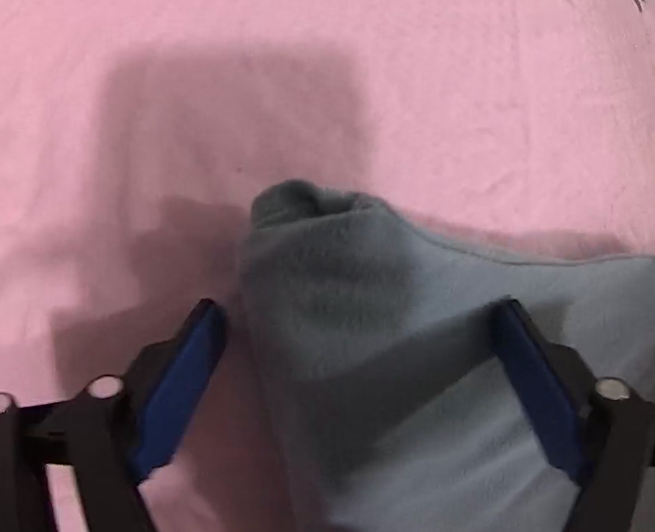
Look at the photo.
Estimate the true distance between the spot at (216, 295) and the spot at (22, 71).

114 mm

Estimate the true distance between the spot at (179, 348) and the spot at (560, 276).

127 mm

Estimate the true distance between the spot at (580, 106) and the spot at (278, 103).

162 mm

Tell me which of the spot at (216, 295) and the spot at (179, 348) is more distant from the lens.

the spot at (216, 295)

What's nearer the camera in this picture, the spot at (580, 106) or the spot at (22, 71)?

the spot at (22, 71)

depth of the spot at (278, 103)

139 mm

